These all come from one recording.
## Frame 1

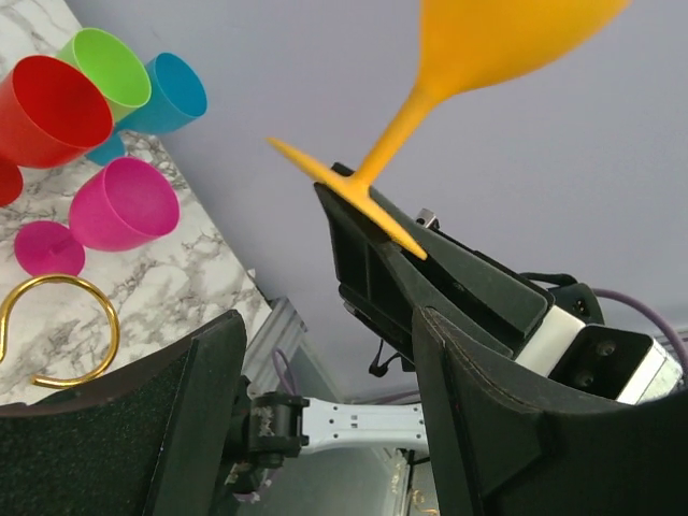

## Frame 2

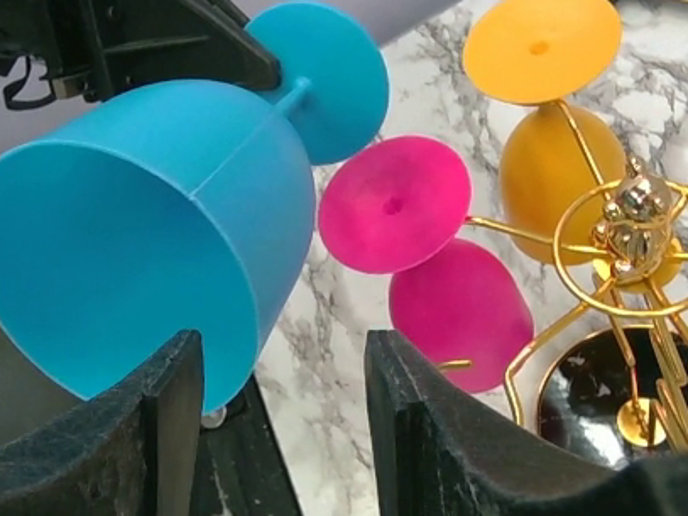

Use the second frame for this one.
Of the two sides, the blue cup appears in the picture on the left.
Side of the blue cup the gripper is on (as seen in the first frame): right
